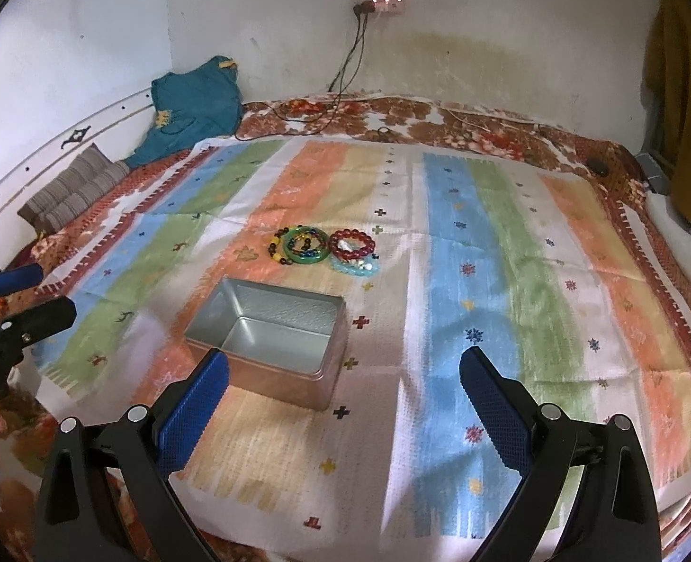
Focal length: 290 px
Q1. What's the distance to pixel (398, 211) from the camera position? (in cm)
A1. 49.6cm

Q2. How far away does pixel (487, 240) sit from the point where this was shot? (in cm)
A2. 44.0cm

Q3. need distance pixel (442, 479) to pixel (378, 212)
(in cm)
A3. 41.3cm

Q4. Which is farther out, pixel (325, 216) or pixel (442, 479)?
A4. pixel (325, 216)

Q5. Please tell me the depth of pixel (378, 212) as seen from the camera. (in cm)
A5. 49.3cm

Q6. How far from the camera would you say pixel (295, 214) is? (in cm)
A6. 49.8cm

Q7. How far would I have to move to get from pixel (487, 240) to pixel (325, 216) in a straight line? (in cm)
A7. 27.7cm

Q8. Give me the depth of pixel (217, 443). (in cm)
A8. 22.4cm

